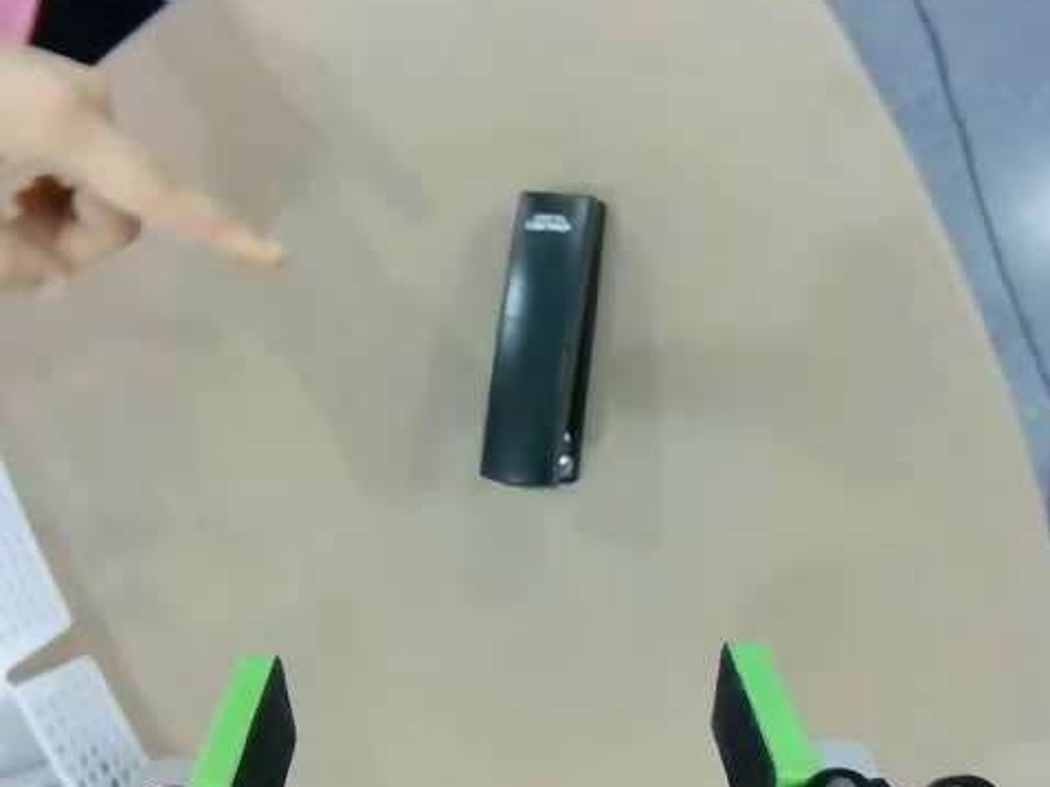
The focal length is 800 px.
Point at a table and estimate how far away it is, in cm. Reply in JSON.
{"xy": [820, 447], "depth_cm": 31.1}
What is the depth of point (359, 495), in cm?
36.8
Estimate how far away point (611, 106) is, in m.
0.310
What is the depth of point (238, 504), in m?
0.386
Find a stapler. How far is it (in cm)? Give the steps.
Location: (543, 339)
Opposite edges: (527, 487), (560, 195)
Size in the image = sqrt((560 - 527)**2 + (487 - 195)**2) = 294 px
True size ~ 10.9 cm
Depth = focal length * true size / size in the image = 800 * 10.9 / 294 = 29.7 cm
